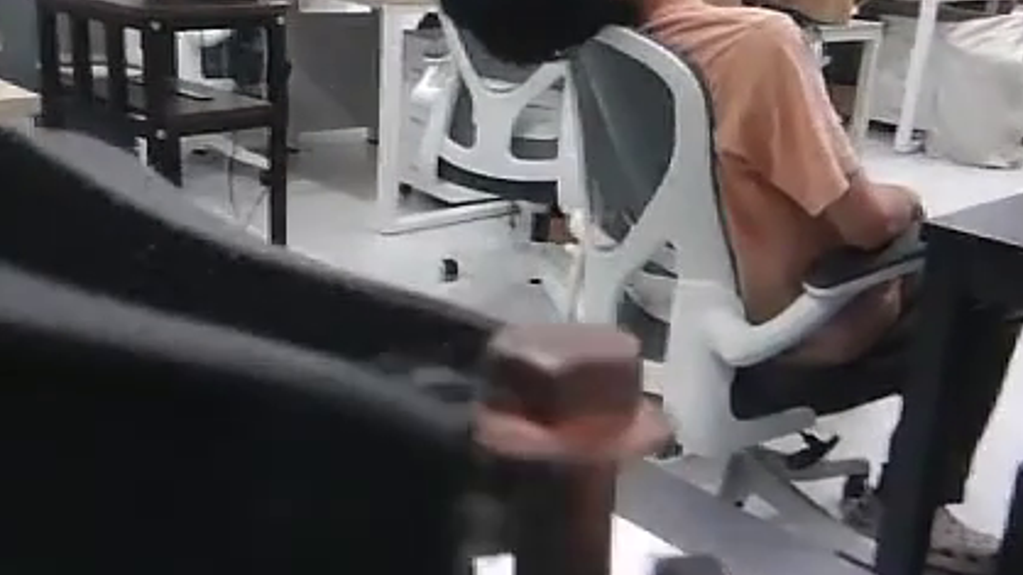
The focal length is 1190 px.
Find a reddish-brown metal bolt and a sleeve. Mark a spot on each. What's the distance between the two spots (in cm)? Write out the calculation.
Reddish-brown metal bolt: at (561, 412), depth ≈ 10.9 cm
Sleeve: at (786, 130), depth ≈ 150.3 cm
Difference across the image ≈ 36.3 cm
Depth difference = 150.3 - 10.9 = 139.4 cm
Total distance = √(difference across the image² + depth difference²) = √(36.3² + 139.4²) = 144.0 cm
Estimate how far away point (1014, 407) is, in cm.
262.2
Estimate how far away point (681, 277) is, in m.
1.63
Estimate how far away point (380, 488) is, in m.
0.08
